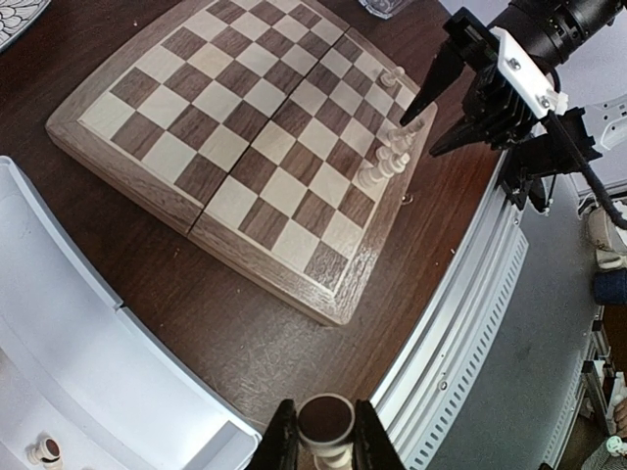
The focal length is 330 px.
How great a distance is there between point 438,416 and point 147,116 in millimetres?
404

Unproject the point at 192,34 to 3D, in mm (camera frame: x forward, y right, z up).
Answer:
(232, -113, 182)

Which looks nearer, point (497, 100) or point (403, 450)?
point (497, 100)

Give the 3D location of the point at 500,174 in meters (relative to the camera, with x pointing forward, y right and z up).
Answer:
(0.445, 0.269, 0.106)

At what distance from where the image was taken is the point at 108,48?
8.53 inches

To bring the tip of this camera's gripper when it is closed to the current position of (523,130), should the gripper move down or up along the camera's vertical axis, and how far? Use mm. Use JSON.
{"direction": "up", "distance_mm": 109}

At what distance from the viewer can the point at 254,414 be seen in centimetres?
23.7

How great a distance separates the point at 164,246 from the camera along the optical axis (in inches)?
8.92

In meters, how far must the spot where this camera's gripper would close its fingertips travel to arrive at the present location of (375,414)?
0.02

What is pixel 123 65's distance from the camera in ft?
0.66

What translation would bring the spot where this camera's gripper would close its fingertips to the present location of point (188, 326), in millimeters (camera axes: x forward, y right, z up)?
(133, -101, -8)

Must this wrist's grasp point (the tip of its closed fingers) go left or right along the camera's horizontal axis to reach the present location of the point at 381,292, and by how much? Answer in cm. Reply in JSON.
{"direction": "right", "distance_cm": 5.5}

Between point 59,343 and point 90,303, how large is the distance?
40 millimetres

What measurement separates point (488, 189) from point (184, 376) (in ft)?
1.43

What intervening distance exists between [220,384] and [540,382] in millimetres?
503

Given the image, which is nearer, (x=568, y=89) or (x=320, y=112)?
(x=320, y=112)

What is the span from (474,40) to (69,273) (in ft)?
1.05

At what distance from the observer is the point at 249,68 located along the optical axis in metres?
0.25

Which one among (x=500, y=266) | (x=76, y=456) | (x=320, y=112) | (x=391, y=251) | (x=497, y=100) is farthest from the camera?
(x=500, y=266)

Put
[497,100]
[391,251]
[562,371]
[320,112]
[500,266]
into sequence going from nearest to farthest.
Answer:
1. [497,100]
2. [320,112]
3. [391,251]
4. [500,266]
5. [562,371]

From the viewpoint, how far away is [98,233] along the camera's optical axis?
0.20m

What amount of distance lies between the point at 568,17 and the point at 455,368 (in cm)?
35.7

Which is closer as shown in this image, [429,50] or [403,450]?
[403,450]

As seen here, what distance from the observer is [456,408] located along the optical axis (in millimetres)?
336

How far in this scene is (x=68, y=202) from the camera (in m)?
0.19

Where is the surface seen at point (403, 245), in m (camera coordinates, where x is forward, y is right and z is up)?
(0.332, 0.082, -0.001)

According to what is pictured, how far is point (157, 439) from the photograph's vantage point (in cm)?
19.5
